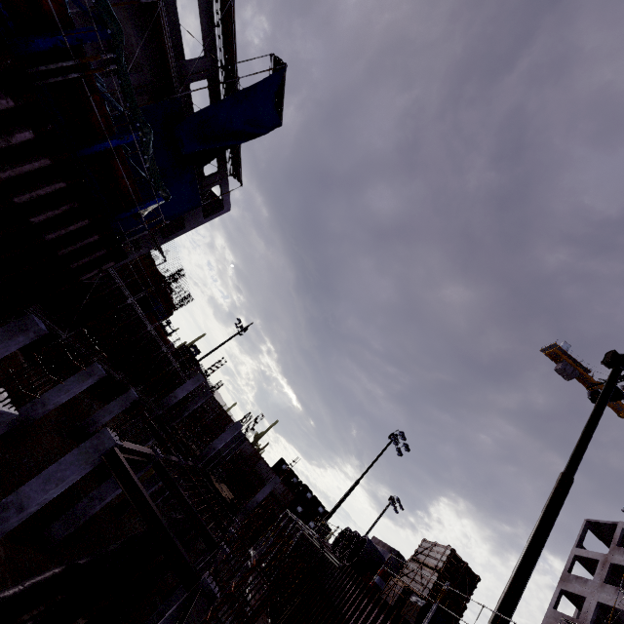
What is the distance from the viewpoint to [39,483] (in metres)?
8.52

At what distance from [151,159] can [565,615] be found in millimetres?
48877

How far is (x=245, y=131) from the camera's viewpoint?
72.3ft

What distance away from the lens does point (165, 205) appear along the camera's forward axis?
21984mm

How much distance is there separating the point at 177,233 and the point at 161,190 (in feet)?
67.4

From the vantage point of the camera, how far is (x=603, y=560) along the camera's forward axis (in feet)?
103

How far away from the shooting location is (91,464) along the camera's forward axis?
9.08m

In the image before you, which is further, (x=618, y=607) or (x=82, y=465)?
(x=618, y=607)

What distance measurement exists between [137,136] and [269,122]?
18902 mm

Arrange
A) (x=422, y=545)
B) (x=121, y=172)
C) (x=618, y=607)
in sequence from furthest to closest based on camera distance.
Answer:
1. (x=618, y=607)
2. (x=422, y=545)
3. (x=121, y=172)

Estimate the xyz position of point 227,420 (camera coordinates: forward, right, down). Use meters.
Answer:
(53.91, -14.57, 18.78)

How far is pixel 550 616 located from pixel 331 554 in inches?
1322

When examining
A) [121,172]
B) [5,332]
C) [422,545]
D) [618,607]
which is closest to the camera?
[121,172]

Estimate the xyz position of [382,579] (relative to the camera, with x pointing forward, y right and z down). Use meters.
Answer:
(12.30, 2.79, 10.55)

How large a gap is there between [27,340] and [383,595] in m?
15.6

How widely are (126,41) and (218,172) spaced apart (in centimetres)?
938

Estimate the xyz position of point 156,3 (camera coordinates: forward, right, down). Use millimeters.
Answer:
(14422, -7188, -14264)

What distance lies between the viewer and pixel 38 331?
1068 cm

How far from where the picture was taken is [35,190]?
5793 mm

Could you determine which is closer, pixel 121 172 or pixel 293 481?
pixel 121 172

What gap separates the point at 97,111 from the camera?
19.4 feet

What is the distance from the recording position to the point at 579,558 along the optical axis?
34312 mm
